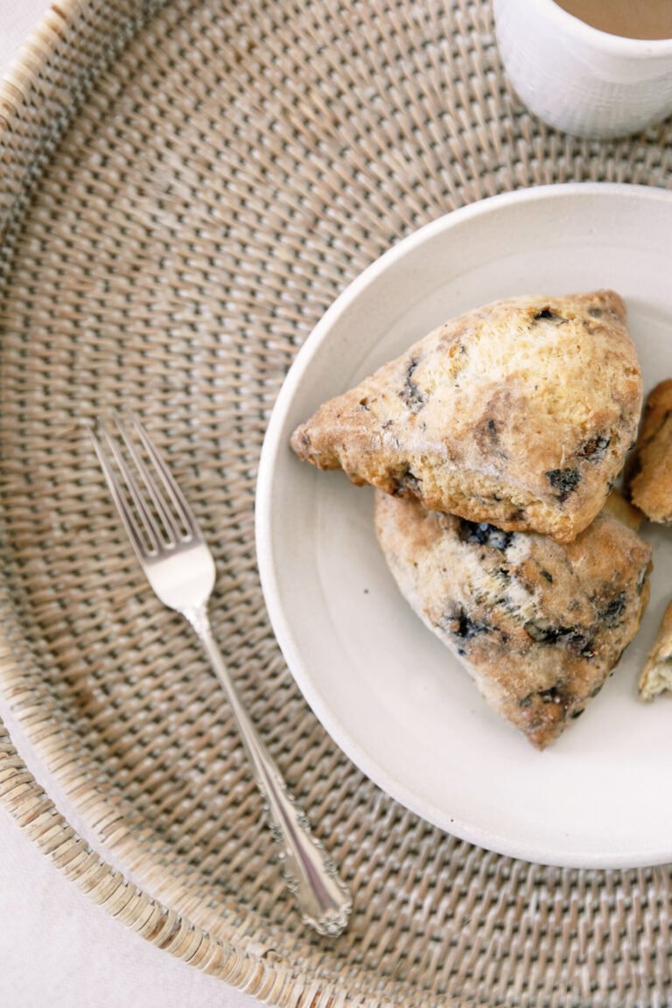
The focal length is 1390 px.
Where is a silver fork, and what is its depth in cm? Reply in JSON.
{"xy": [188, 595], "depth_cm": 45.8}
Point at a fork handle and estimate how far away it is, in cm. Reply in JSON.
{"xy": [284, 815], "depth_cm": 45.4}
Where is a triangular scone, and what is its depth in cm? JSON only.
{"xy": [497, 416], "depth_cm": 38.2}
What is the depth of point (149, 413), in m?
0.465
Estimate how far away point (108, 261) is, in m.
0.467
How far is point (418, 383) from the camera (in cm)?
39.7
